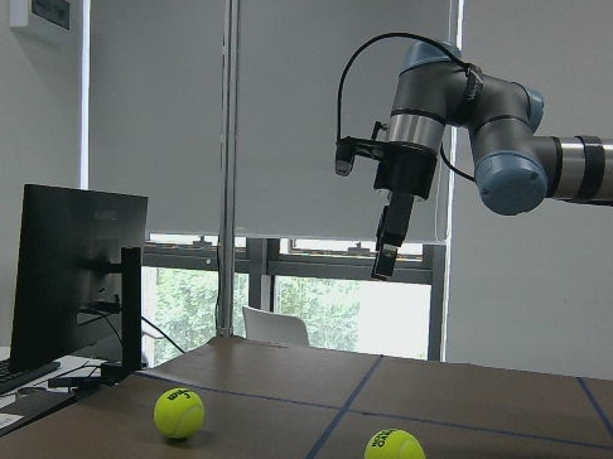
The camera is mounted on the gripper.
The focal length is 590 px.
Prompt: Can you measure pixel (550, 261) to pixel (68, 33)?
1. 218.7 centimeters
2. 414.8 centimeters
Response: 1

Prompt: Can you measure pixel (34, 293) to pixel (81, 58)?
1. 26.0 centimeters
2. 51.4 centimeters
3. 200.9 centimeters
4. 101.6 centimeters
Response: 3

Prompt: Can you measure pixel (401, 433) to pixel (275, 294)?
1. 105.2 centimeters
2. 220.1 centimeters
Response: 2

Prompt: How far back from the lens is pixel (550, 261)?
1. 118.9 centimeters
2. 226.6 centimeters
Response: 2

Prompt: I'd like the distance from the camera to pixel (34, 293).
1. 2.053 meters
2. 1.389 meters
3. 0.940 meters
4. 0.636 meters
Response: 3

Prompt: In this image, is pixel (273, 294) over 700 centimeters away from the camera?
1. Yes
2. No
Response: 2

